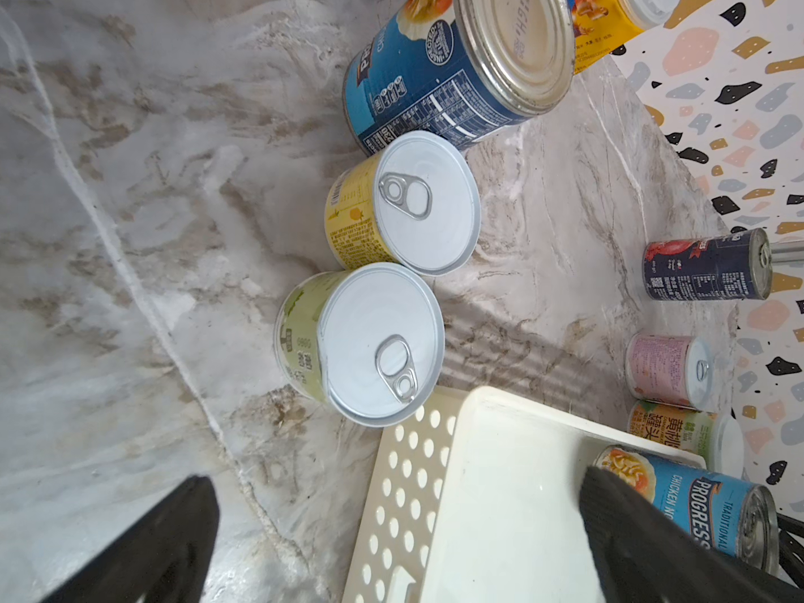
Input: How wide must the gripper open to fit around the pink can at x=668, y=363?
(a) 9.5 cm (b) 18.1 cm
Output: a
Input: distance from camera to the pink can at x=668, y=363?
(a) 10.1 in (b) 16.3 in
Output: b
